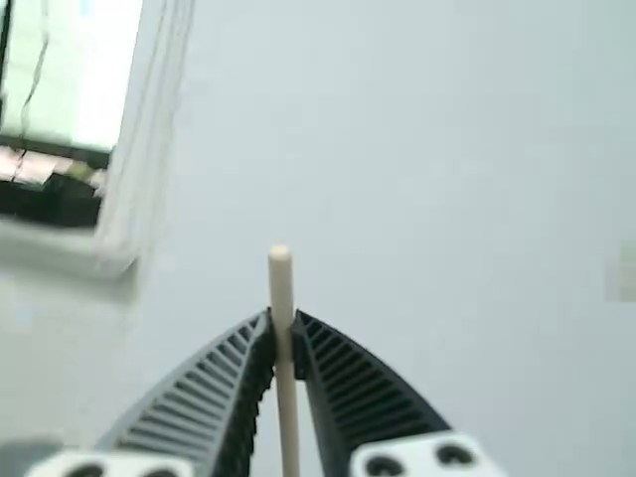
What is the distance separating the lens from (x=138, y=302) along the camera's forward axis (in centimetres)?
58.0

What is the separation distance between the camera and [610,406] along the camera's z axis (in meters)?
0.473

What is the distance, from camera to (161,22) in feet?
1.736

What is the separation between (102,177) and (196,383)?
58.7cm

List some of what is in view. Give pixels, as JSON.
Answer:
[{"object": "round pale wooden chopstick", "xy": [281, 287]}]

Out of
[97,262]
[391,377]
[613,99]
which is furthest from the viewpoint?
[97,262]

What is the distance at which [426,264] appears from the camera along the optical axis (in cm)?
50.7

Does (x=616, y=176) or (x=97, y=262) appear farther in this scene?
(x=97, y=262)

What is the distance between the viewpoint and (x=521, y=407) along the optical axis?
49.7 centimetres

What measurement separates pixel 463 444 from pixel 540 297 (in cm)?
46.3

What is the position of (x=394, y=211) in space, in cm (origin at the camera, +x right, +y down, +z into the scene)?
(8.9, -3.6, 51.0)

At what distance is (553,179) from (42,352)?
0.668 meters

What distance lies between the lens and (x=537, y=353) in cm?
48.7

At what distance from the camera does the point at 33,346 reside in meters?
0.609

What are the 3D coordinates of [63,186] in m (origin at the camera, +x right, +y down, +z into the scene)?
(-0.343, -0.076, 0.612)

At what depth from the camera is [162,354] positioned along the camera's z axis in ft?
1.904

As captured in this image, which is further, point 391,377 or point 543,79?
point 543,79

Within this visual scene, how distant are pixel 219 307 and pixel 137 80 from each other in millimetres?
291
